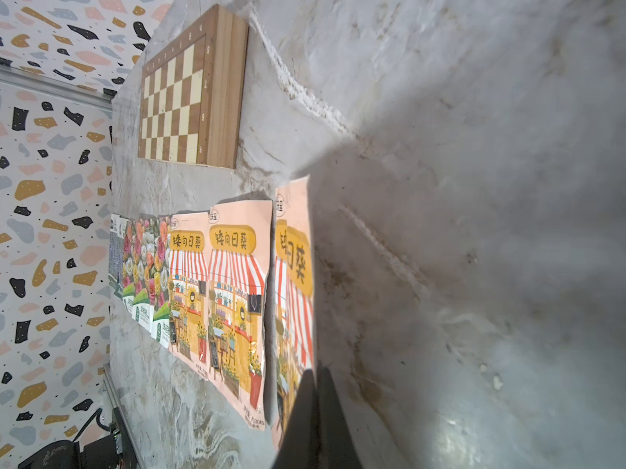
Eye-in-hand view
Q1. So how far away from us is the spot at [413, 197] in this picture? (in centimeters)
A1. 12.8 cm

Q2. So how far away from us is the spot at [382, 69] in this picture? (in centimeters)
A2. 14.1 cm

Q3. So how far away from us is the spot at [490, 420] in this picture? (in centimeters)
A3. 10.5 cm

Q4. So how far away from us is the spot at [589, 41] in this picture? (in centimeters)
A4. 8.6 cm

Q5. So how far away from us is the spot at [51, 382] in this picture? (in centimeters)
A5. 73.2 cm

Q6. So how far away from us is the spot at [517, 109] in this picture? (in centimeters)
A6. 10.0 cm

